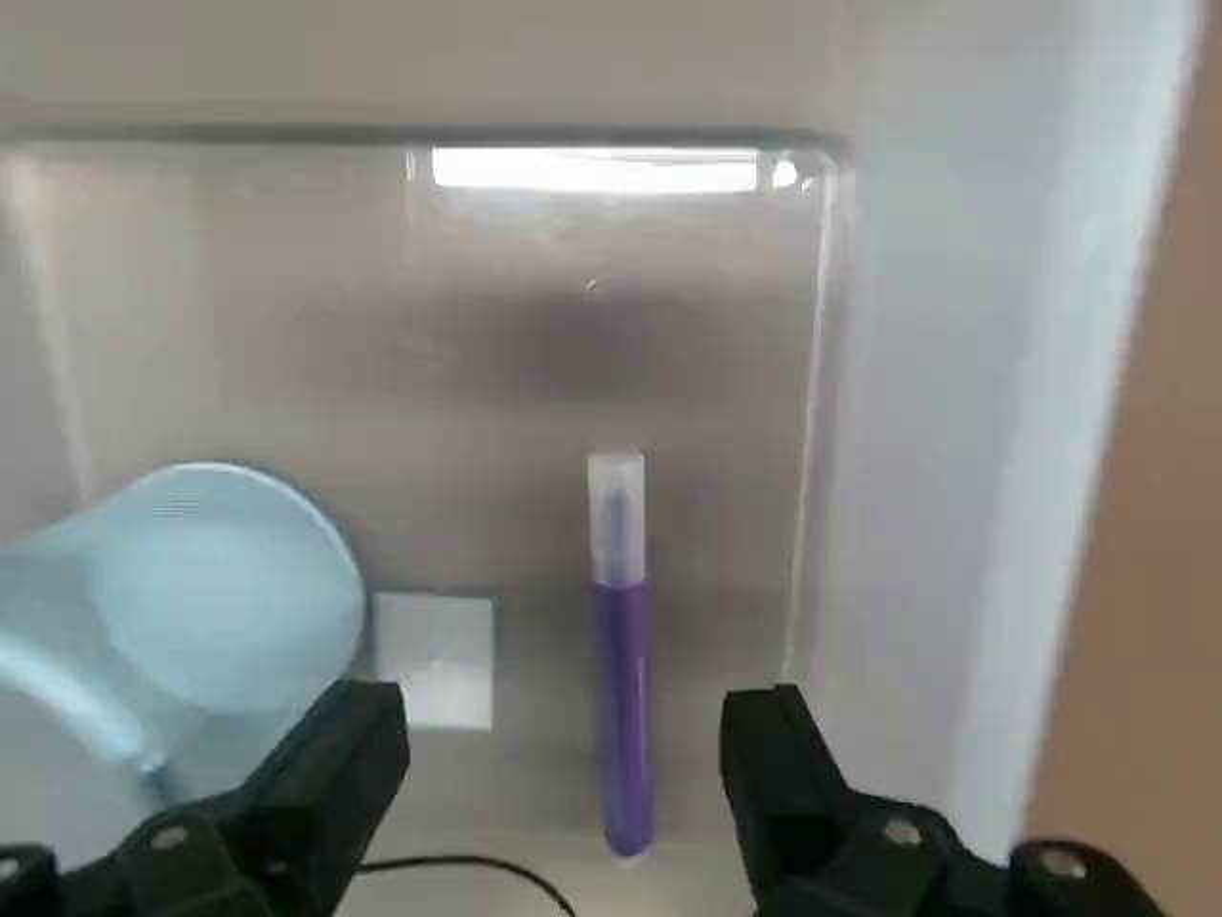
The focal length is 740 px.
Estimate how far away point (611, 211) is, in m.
0.19
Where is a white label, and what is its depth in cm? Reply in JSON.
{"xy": [432, 661], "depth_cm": 22.9}
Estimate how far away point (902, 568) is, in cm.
22.0
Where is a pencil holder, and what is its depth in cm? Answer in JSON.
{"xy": [191, 614], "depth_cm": 22.7}
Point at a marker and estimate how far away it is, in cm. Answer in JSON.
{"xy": [621, 648], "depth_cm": 22.5}
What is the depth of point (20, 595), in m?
0.20
